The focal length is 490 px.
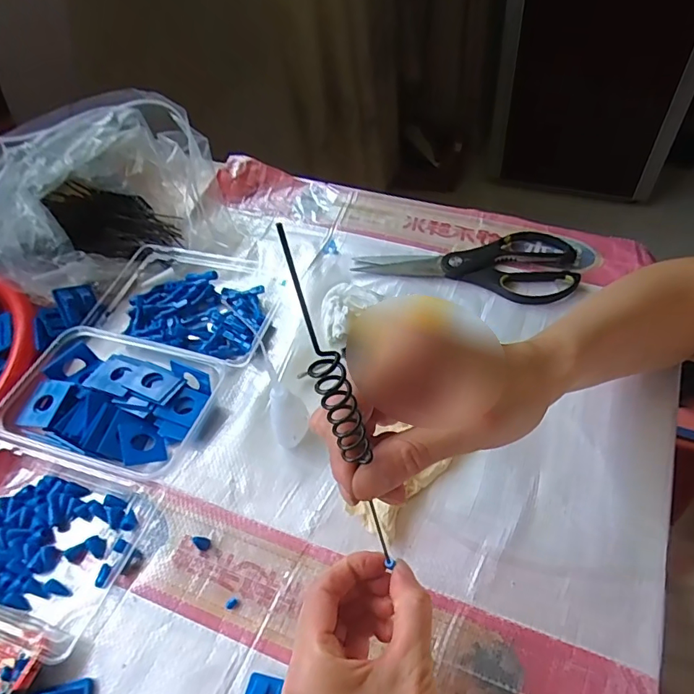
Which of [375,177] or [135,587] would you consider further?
[375,177]

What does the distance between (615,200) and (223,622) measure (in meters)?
2.213

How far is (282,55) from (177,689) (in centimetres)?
136.0

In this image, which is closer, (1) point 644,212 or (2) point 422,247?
(2) point 422,247

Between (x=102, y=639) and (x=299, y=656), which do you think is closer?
(x=299, y=656)

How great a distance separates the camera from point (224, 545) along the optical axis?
359 millimetres

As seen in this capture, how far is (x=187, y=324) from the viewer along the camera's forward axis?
1.632ft

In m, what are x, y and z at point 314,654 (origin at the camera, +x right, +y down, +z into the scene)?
(-0.015, 0.143, 0.221)

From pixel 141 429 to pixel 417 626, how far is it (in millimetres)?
287

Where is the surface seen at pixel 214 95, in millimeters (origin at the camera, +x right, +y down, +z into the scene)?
(-339, -657, 1359)

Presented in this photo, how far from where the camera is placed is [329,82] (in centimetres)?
138.1

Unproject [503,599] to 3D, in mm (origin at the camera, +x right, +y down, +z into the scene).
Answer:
(105, 169, 309)

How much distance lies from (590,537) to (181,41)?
136.4cm

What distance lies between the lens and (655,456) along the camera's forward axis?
35.2cm

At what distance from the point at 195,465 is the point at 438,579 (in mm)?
213

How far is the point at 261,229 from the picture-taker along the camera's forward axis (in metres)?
0.587

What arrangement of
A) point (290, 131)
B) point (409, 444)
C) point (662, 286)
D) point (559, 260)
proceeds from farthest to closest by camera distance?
point (290, 131), point (559, 260), point (662, 286), point (409, 444)

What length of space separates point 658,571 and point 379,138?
1.545m

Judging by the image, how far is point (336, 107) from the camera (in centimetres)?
145.4

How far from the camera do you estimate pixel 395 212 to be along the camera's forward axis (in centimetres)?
57.6

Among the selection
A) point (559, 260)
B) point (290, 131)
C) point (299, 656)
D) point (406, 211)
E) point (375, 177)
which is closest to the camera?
point (299, 656)

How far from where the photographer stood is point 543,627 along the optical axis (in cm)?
29.4

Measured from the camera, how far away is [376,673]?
0.732 feet
